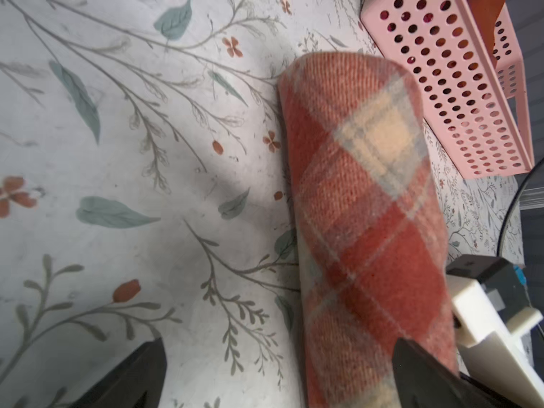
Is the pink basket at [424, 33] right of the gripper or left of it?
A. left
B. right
B.
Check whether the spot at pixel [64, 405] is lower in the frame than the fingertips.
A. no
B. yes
B.
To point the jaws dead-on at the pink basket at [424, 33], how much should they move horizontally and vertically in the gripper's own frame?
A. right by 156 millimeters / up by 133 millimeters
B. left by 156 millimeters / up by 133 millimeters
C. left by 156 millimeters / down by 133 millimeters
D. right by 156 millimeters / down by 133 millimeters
A.
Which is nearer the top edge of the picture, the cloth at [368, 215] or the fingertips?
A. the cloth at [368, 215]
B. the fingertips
A.
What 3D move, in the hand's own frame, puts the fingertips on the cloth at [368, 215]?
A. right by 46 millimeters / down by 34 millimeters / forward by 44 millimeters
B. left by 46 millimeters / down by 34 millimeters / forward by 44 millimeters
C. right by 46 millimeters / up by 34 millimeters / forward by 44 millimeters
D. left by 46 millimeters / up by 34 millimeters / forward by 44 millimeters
C.
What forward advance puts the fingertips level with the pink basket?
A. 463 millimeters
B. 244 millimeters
B.
